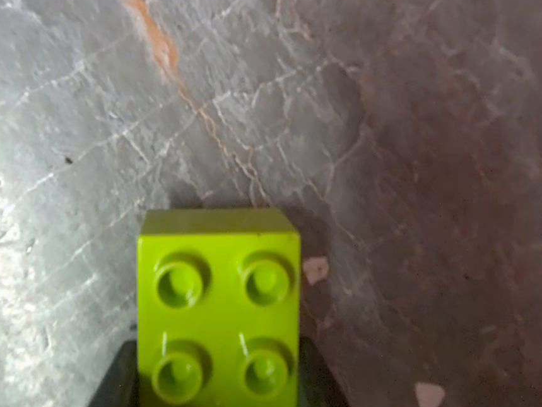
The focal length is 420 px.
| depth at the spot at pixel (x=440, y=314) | 13.4 cm |
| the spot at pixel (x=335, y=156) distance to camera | 11.7 cm |
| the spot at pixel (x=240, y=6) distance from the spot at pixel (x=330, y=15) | 2.4 cm |
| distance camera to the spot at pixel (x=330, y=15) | 11.0 cm |
